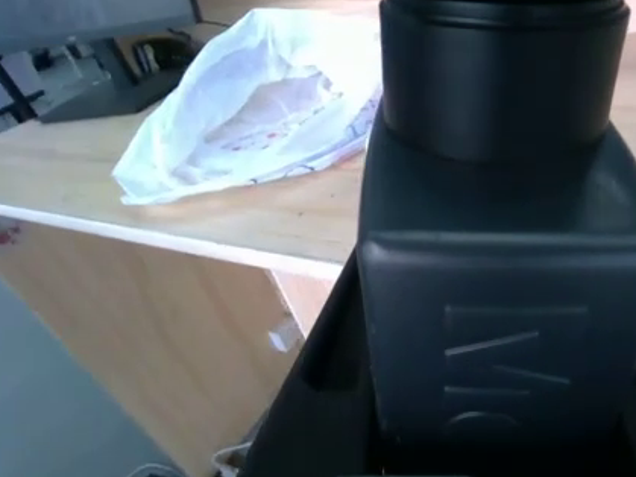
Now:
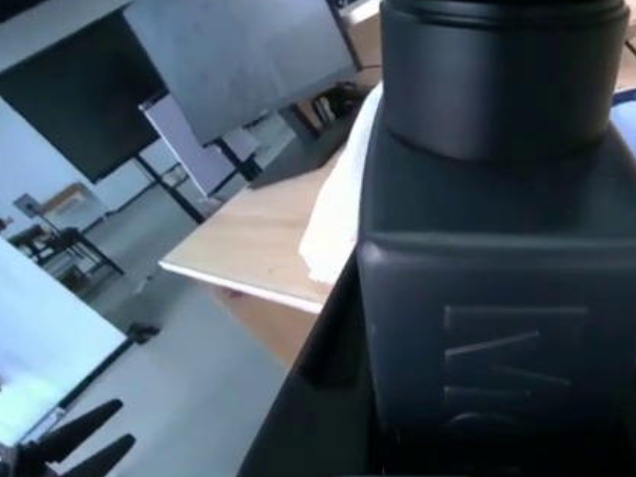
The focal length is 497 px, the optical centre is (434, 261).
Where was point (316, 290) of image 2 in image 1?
[130, 214]
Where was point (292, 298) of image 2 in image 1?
[93, 222]
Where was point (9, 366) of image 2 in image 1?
out of view
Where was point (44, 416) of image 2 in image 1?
out of view
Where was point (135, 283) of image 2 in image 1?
out of view
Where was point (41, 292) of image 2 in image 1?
out of view
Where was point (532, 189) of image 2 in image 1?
on the gripper
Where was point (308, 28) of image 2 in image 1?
out of view
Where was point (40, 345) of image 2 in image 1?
out of view
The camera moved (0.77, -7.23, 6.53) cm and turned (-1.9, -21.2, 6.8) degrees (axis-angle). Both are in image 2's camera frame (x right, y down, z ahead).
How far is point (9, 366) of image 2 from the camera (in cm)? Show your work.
Same point in image 1: out of view, so can't triangulate
Estimated depth ≈ 264.7 cm
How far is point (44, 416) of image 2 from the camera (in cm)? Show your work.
Same point in image 1: out of view, so can't triangulate
Estimated depth ≈ 272.3 cm
